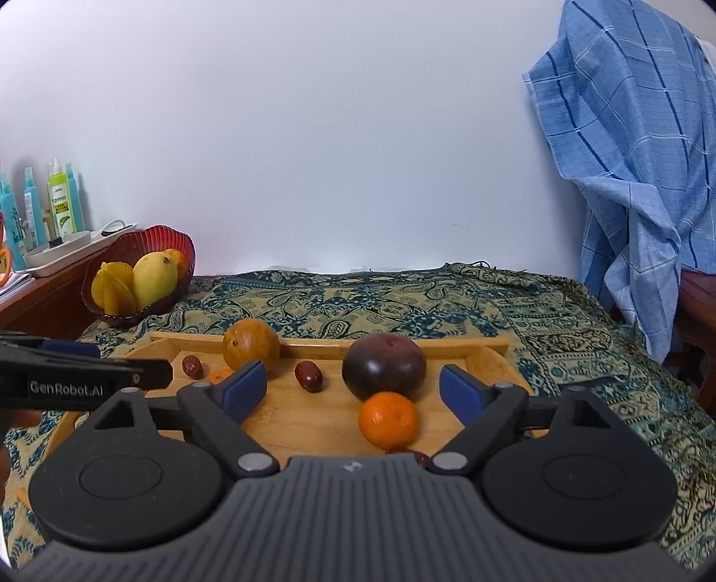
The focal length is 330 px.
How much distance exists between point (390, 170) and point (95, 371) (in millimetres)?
573

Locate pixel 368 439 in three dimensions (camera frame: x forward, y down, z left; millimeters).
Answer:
(206, 103, -9)

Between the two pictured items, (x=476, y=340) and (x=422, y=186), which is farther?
(x=422, y=186)

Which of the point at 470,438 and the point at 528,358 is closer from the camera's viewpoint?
the point at 470,438

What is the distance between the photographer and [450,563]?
0.106ft

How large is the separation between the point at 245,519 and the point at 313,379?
230 millimetres

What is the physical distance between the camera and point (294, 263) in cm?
67.7

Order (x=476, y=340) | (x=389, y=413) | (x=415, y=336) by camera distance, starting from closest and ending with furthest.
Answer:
(x=389, y=413) → (x=476, y=340) → (x=415, y=336)

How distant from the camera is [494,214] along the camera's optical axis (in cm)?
60.9

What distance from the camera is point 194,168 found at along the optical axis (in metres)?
0.615

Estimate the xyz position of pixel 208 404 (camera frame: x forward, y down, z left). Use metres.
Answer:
(0.078, 0.031, 0.038)

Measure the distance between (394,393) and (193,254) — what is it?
0.436m

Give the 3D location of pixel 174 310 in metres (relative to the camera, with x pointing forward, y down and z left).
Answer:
(0.445, 0.036, 0.267)

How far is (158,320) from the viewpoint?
0.398m

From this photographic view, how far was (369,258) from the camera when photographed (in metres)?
0.661

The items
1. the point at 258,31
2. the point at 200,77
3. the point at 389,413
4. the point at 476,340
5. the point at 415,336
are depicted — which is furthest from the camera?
the point at 200,77

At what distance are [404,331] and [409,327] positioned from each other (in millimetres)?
11

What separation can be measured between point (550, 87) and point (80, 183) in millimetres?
1113

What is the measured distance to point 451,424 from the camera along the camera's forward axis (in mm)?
226

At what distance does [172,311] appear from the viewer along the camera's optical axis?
0.449m

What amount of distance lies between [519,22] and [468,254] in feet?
1.680

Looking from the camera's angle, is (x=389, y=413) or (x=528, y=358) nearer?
(x=389, y=413)

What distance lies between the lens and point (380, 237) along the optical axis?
644 mm
